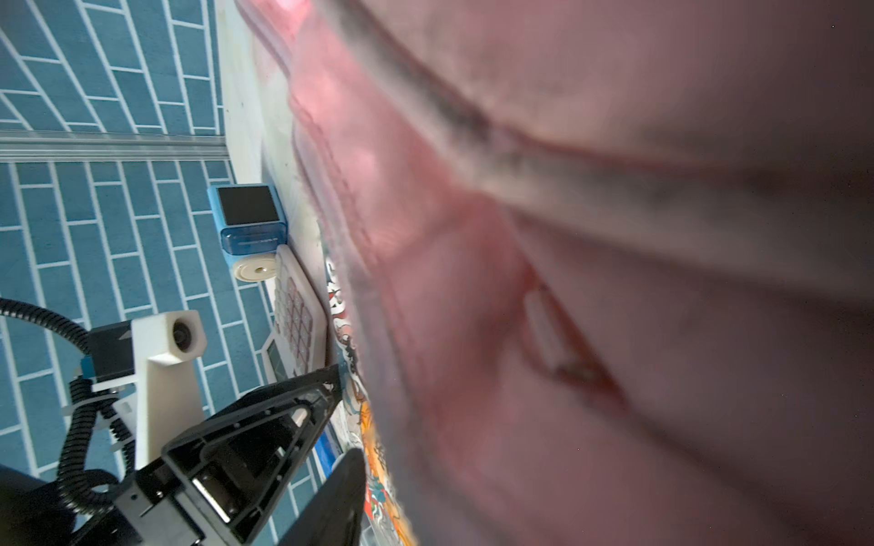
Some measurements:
The alignment correction needed for the blue sharpener at pixel x=247, y=222 in the gripper's frame is 18.8 cm left and 0.5 cm up.
The camera is separated from the blue sharpener at pixel x=247, y=222 by 29.4 cm.
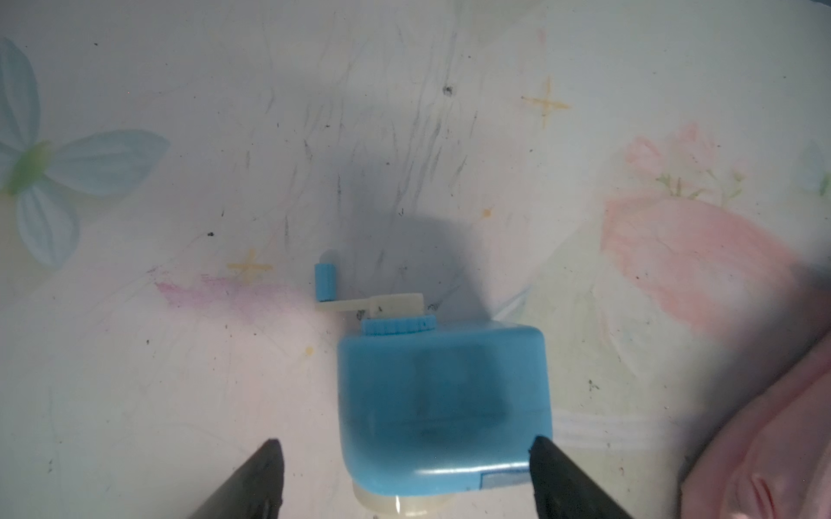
The alignment correction needed for the pencil sharpener at pixel x=442, y=386 in the gripper's frame is 1.4 cm right and 0.1 cm up.
The camera is separated from the pencil sharpener at pixel x=442, y=386 by 11.4 cm.
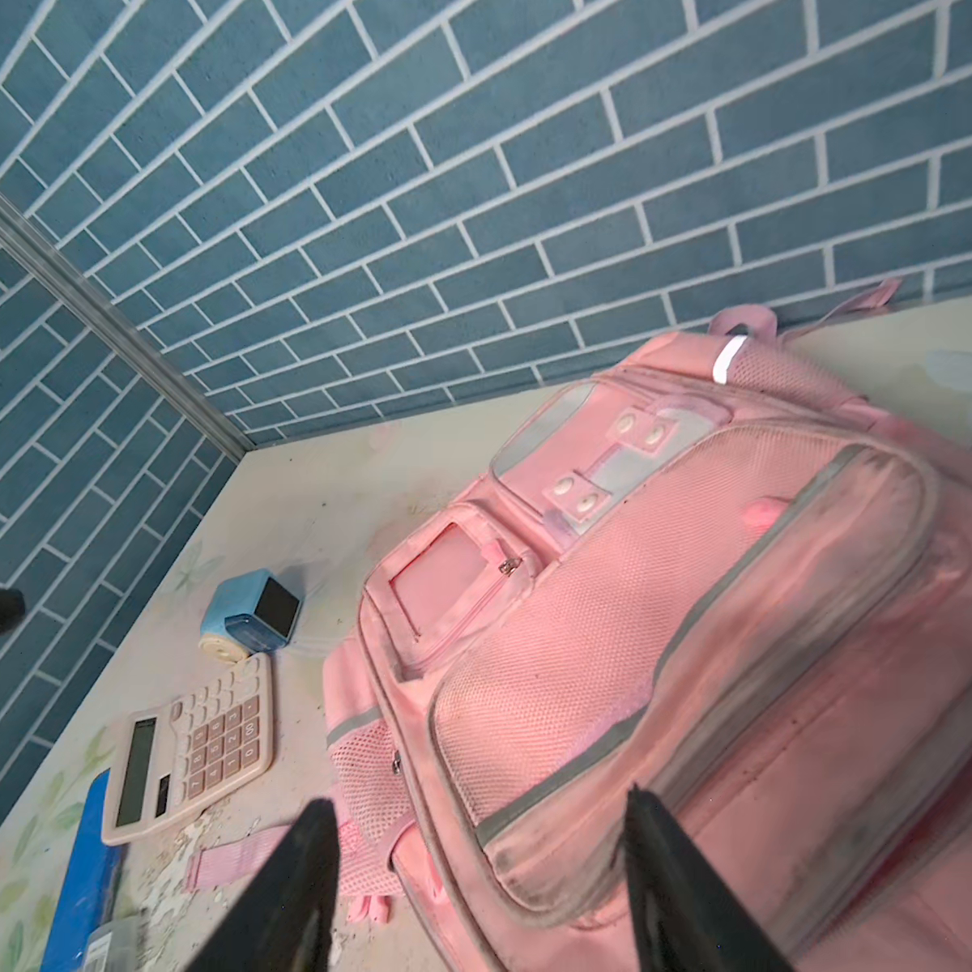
The camera is separated from the backpack at pixel x=732, y=674 by 19.2 cm.
